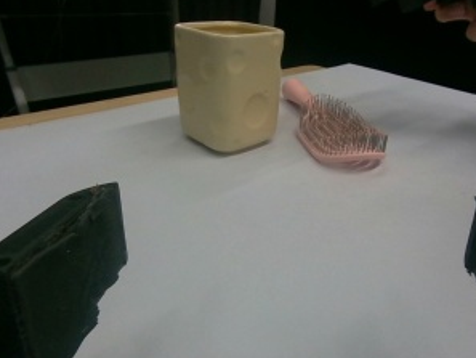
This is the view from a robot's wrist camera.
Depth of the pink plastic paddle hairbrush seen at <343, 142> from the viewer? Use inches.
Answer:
Approximately 13.9 inches
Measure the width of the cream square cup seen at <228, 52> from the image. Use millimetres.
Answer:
Approximately 97 millimetres
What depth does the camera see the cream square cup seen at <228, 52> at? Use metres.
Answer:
Approximately 0.286 metres
